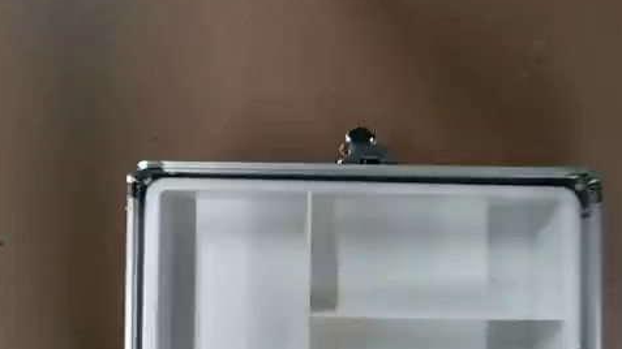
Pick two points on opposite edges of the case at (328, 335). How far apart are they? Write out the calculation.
Physical size ≈ 25.1 cm
Endpoints: (125, 337), (600, 334)
Size in pixels = √((600 − 125)² + (337 − 334)²) = 475 px
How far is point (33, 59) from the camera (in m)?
0.378
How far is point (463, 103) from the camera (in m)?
0.387
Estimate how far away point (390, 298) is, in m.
0.301
